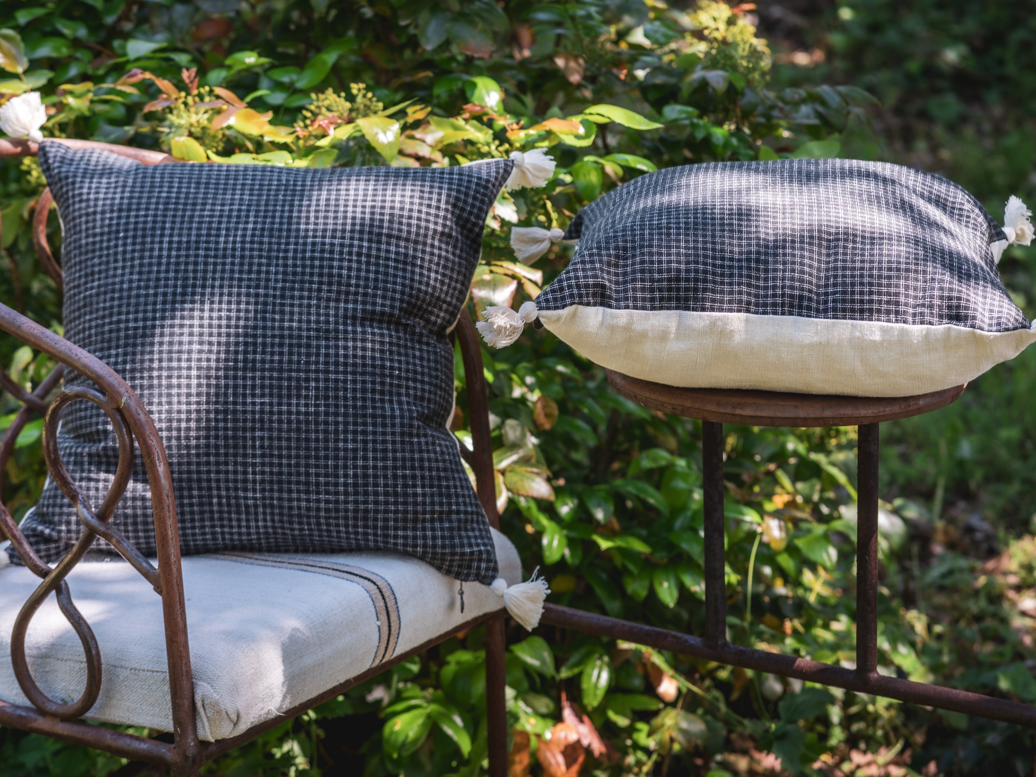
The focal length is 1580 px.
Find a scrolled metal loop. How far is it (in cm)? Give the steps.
Pixel: (77, 554)
Endpoints: (57, 714), (99, 394)
Span in pixels = sqrt((99 - 57)^2 + (714 - 394)^2) = 323 px
Physical span ≈ 27.7 cm
Distance = focal length * physical span / span in pixels = 1580 * 27.7 / 323 = 135.5 cm
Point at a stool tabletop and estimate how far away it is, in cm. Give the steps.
Pixel: (777, 406)
Endpoints: (609, 384), (958, 398)
Span in pixels = sqrt((958 - 609)^2 + (398 - 384)^2) = 349 px
Physical span ≈ 31.7 cm
Distance = focal length * physical span / span in pixels = 1580 * 31.7 / 349 = 143.5 cm
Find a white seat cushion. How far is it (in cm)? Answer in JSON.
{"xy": [229, 629], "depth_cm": 136.6}
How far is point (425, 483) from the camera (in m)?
1.521
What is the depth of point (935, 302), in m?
1.374
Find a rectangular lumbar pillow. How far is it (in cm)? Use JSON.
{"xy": [788, 281], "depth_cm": 141.2}
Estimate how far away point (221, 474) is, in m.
1.503
